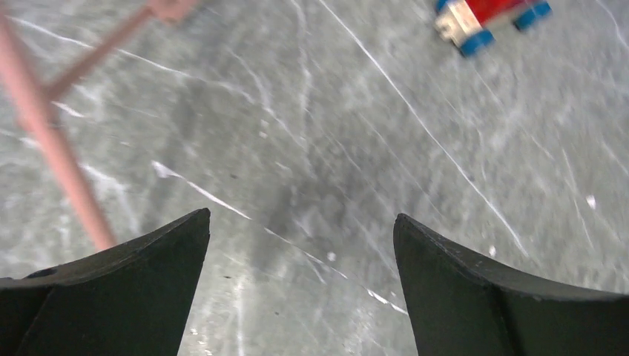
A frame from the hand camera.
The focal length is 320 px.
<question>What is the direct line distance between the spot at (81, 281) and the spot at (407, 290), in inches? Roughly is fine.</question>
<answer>4 inches</answer>
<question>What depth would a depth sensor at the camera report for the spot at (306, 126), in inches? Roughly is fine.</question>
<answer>11 inches</answer>
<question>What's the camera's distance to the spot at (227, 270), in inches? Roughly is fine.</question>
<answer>11 inches</answer>
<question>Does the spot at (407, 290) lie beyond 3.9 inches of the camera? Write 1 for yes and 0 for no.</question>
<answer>1</answer>
